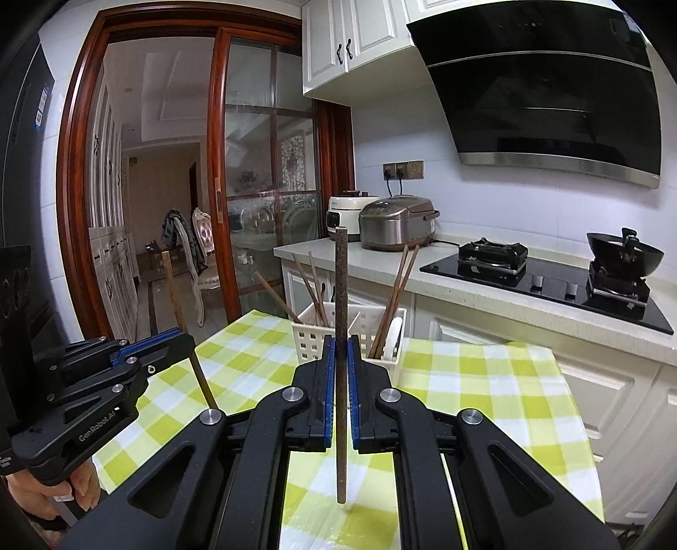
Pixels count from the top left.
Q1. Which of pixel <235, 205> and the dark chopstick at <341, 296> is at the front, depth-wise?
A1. The dark chopstick at <341, 296>

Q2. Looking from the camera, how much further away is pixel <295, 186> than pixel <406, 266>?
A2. 66.3 centimeters

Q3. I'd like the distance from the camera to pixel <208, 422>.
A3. 6.3 centimeters

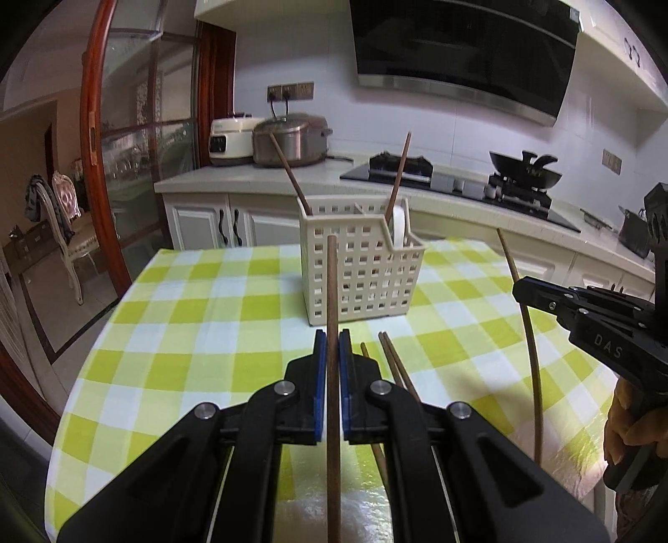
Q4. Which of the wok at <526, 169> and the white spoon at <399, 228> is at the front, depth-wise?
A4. The white spoon

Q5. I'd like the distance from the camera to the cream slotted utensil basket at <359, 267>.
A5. 29.3 centimeters

